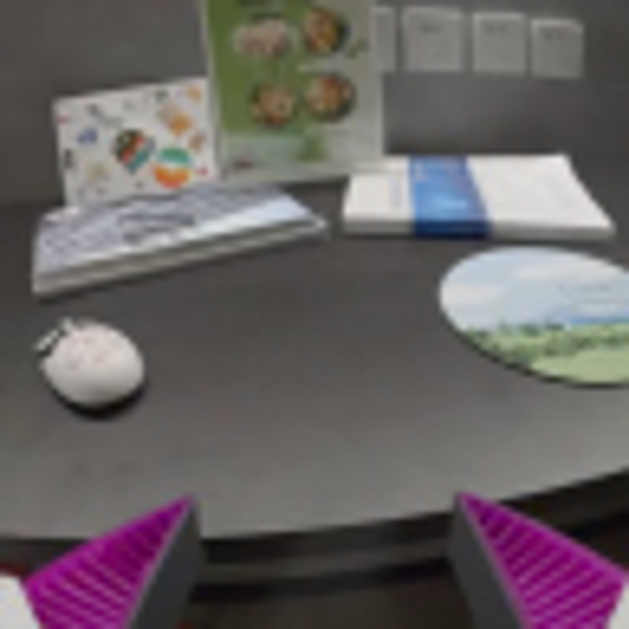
1. I'd like to know which is nearer the camera: the surface at (619, 418) or the surface at (625, 152).
Between the surface at (619, 418) and the surface at (625, 152), the one more in the foreground is the surface at (619, 418).
2. Range to the surface at (158, 385)?
In camera coordinates, the surface at (158, 385) has a depth of 0.380 meters.
3. Do you think the surface at (476, 437) or the surface at (256, 554) is closer to the camera?
In this photo, of the surface at (476, 437) and the surface at (256, 554), the one closer to the camera is the surface at (256, 554).
4. How far off is the surface at (327, 119) from whoever took this picture?
In camera coordinates, the surface at (327, 119) has a depth of 0.696 meters.
5. For this image, determine the depth of the surface at (573, 619).
From the lens, the surface at (573, 619) is about 0.088 meters away.
